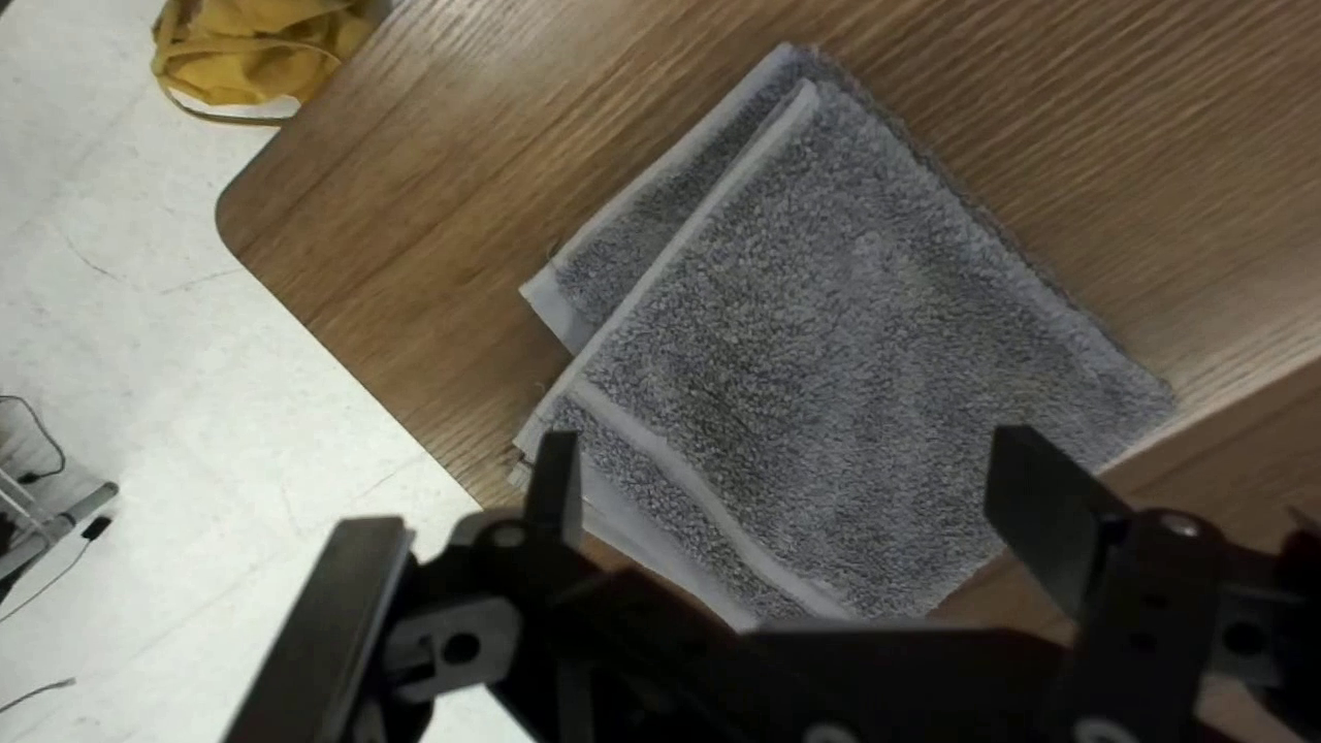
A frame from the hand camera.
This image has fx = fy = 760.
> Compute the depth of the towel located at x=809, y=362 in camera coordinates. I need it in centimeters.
24.9 cm
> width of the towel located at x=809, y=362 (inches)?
5.9 in
